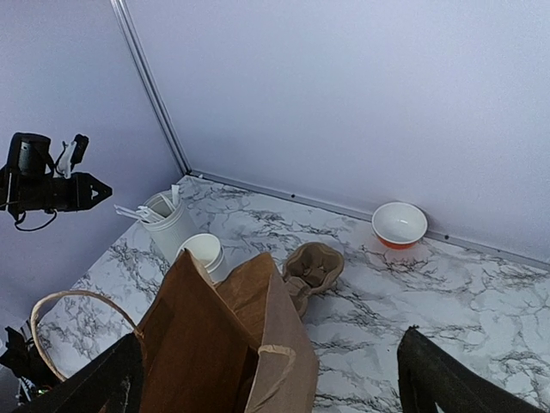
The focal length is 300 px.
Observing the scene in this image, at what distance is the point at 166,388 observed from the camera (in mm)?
233

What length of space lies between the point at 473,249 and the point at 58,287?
110.3 cm

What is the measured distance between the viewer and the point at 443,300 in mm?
469

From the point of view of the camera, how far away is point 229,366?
36.2 centimetres

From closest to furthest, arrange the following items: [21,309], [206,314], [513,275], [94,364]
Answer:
[94,364] < [206,314] < [513,275] < [21,309]

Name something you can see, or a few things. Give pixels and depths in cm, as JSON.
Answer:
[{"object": "orange-and-white bowl", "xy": [400, 224], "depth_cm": 59.4}, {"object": "takeout coffee cup", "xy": [204, 251], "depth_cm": 55.6}, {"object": "brown pulp cup carrier", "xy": [314, 268], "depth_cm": 58.6}, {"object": "brown paper bag", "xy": [224, 345], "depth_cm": 35.2}]

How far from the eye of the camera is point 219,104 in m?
0.74

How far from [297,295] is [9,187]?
525 mm

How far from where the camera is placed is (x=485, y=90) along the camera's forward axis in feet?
1.19

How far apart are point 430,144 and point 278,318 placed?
445mm

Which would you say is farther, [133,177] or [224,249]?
[133,177]

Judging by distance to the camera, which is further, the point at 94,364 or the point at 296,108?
the point at 296,108

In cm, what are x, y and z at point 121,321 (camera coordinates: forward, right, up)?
(58.8, -33.5, -26.9)

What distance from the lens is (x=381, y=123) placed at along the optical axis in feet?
1.72

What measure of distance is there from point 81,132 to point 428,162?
861 millimetres

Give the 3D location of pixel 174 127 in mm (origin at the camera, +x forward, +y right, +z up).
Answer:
(927, -309, 251)

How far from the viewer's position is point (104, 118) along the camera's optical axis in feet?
2.46

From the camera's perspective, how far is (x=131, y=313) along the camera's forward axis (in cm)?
60.0
